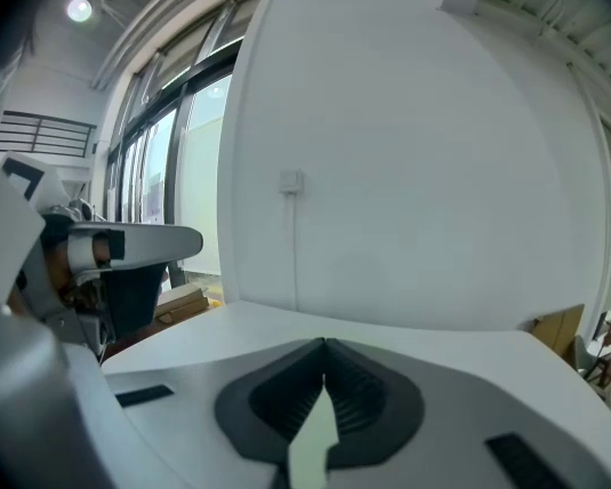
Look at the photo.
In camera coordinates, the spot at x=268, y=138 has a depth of 660 mm.
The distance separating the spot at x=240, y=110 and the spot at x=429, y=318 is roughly 1203 mm.
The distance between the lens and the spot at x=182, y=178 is 1320 mm.
